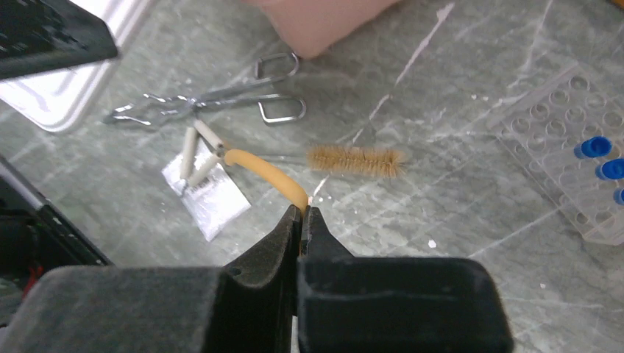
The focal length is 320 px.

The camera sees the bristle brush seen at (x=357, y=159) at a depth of 0.315 m.
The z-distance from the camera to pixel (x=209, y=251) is 0.330 m.
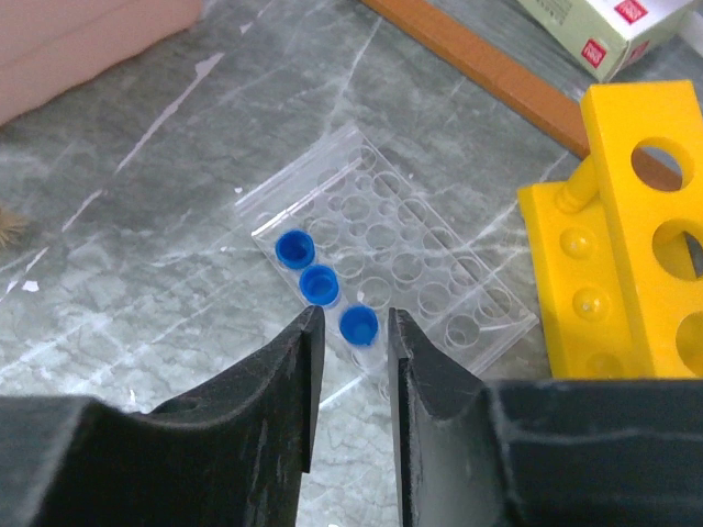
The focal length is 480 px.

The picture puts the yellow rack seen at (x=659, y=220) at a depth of 0.155 m.
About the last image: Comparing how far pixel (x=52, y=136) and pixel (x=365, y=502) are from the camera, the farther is pixel (x=52, y=136).
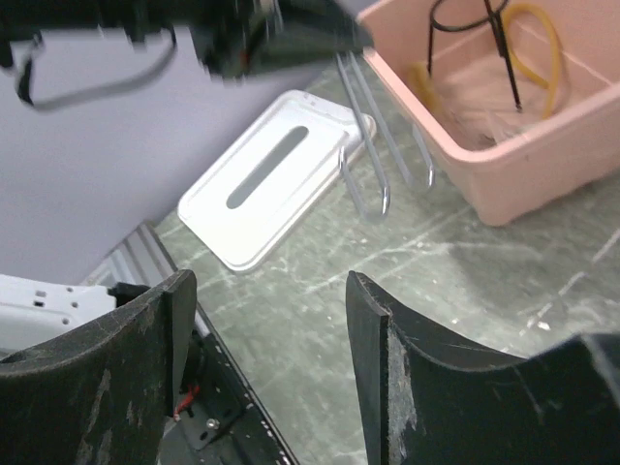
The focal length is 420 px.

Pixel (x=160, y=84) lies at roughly 0.607 m from the camera.
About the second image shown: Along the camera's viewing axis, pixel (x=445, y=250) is 0.252 m out.
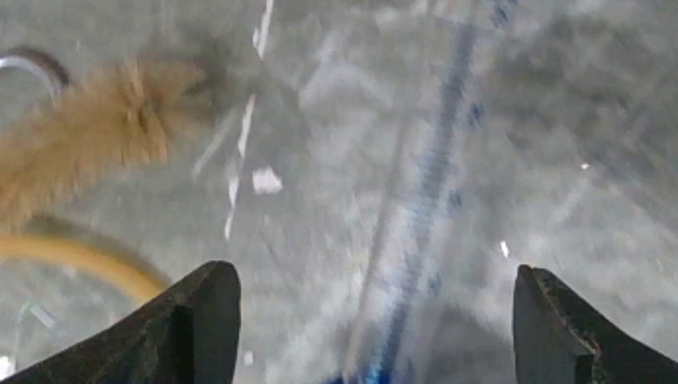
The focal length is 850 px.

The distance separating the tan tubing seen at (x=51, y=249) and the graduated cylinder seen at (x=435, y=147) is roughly 0.123 m.
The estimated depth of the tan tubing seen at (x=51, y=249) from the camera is 0.260 m.
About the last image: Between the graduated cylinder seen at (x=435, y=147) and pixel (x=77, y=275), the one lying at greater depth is pixel (x=77, y=275).
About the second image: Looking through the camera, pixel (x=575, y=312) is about 0.222 m away.
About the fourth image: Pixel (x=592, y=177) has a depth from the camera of 0.197 m.
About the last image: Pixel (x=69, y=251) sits 0.259 m from the camera.
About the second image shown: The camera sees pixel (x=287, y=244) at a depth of 0.170 m.
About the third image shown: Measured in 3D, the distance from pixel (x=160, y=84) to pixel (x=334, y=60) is 0.442 m.
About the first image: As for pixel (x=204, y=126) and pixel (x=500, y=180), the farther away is pixel (x=204, y=126).
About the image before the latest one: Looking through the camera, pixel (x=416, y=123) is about 0.384 m away.
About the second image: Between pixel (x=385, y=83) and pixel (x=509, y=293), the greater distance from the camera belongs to pixel (x=385, y=83).
